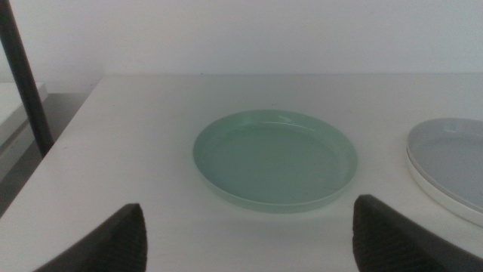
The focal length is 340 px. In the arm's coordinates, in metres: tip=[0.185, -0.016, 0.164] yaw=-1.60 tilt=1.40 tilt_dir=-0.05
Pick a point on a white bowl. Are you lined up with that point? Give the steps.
White bowl: at (437, 198)
Spot straight below the gripper: below the picture
Offset right in the picture ~ 0.203 m
Offset up in the picture ~ 0.177 m
Picture right, in the arm's axes = (cos(yaw), sin(yaw)) = (cos(-1.60), sin(-1.60)) = (-0.029, -1.000)
Picture up, in the arm's axes = (-sin(yaw), cos(yaw)) = (1.000, -0.029)
Move = offset right * picture right + offset up * picture up = 0.203 * (-0.029, -1.000) + 0.177 * (1.000, -0.029) = (0.171, -0.208) m
Goal = tip + move = (0.185, -0.016) + (0.171, -0.208) = (0.356, -0.224) m
Length of the move = sqrt(0.171**2 + (-0.208)**2) = 0.269 m
Lined up (within 0.02 m)? 0.269 >= 0.02, so no
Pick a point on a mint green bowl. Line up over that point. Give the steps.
Mint green bowl: at (275, 157)
Spot straight below the gripper: below the picture
Offset right in the picture ~ 0.048 m
Offset up in the picture ~ 0.252 m
Picture right, in the arm's axes = (cos(yaw), sin(yaw)) = (cos(-1.60), sin(-1.60)) = (-0.029, -1.000)
Picture up, in the arm's axes = (-sin(yaw), cos(yaw)) = (1.000, -0.029)
Move = offset right * picture right + offset up * picture up = 0.048 * (-0.029, -1.000) + 0.252 * (1.000, -0.029) = (0.251, -0.055) m
Goal = tip + move = (0.185, -0.016) + (0.251, -0.055) = (0.436, -0.071) m
Length of the move = sqrt(0.251**2 + (-0.055)**2) = 0.257 m
Lined up before moving (within 0.02 m)? 0.257 >= 0.02, so no
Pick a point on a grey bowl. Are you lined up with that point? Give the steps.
Grey bowl: at (453, 154)
Spot straight below the gripper: below the picture
Offset right in the picture ~ 0.265 m
Offset up in the picture ~ 0.261 m
Picture right, in the arm's axes = (cos(yaw), sin(yaw)) = (cos(-1.60), sin(-1.60)) = (-0.029, -1.000)
Picture up, in the arm's axes = (-sin(yaw), cos(yaw)) = (1.000, -0.029)
Move = offset right * picture right + offset up * picture up = 0.265 * (-0.029, -1.000) + 0.261 * (1.000, -0.029) = (0.253, -0.273) m
Goal = tip + move = (0.185, -0.016) + (0.253, -0.273) = (0.438, -0.289) m
Length of the move = sqrt(0.253**2 + (-0.273)**2) = 0.372 m
Lined up (within 0.02 m)? 0.372 >= 0.02, so no
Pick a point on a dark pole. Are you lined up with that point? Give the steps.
Dark pole: at (24, 75)
Spot straight below the gripper: below the picture
Offset right in the picture ~ -0.233 m
Offset up in the picture ~ 0.269 m
Picture right, in the arm's axes = (cos(yaw), sin(yaw)) = (cos(-1.60), sin(-1.60)) = (-0.029, -1.000)
Picture up, in the arm's axes = (-sin(yaw), cos(yaw)) = (1.000, -0.029)
Move = offset right * picture right + offset up * picture up = -0.233 * (-0.029, -1.000) + 0.269 * (1.000, -0.029) = (0.276, 0.225) m
Goal = tip + move = (0.185, -0.016) + (0.276, 0.225) = (0.461, 0.209) m
Length of the move = sqrt(0.276**2 + 0.225**2) = 0.356 m
Lined up (within 0.02 m)? 0.356 >= 0.02, so no
